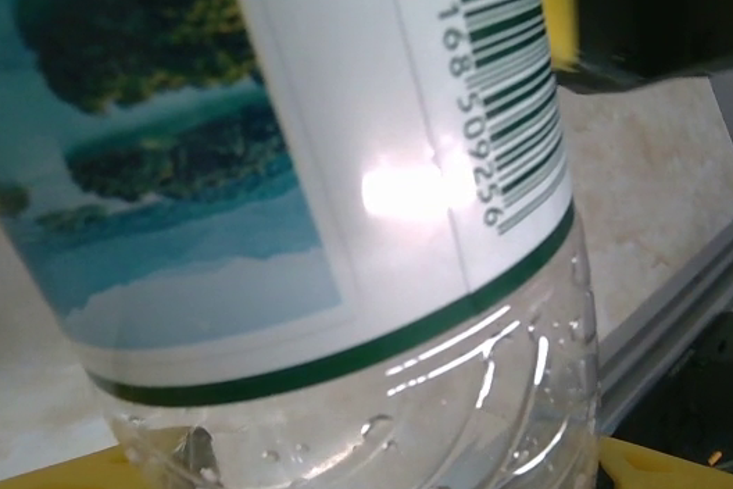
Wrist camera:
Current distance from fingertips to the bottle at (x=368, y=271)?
2.1 in

